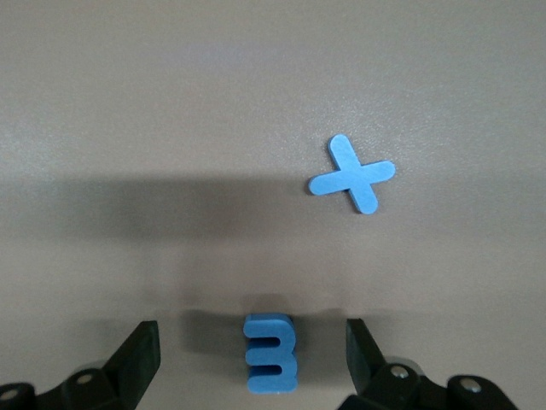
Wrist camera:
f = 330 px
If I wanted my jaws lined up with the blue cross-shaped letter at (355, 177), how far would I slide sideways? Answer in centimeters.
4.6 centimetres right

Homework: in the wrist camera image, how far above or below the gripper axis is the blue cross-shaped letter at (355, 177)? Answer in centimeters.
7.4 centimetres up

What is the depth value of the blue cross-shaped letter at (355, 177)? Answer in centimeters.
Approximately 14.3 centimetres

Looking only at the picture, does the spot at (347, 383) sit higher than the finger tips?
No

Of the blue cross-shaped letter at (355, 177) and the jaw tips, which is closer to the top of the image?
The blue cross-shaped letter at (355, 177)

